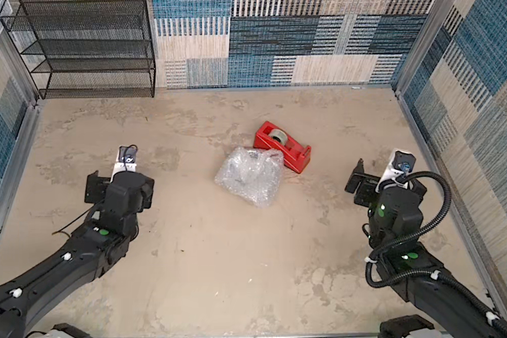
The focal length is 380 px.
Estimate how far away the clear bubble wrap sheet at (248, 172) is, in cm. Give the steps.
Edge pixels: (220, 161), (276, 182)
Actual size ≈ 15.2 cm
Apparent size = √((276 − 220)² + (182 − 161)²) = 60 px
Distance from the camera = focal length × actual size ÷ apparent size = 380 × 15.2 ÷ 60 = 96.3 cm
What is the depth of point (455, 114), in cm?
101.2
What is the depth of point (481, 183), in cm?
92.2
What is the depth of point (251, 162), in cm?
99.1
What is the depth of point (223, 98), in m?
1.217
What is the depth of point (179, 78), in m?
1.237
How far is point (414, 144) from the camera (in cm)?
109.7
